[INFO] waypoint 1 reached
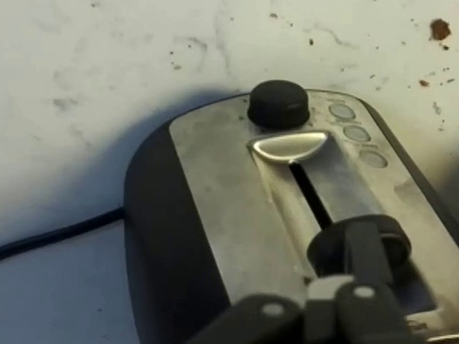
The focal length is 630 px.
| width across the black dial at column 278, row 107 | 3 centimeters |
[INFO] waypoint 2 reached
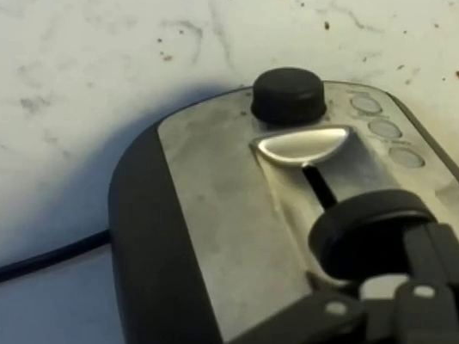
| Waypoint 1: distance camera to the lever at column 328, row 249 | 23 centimeters |
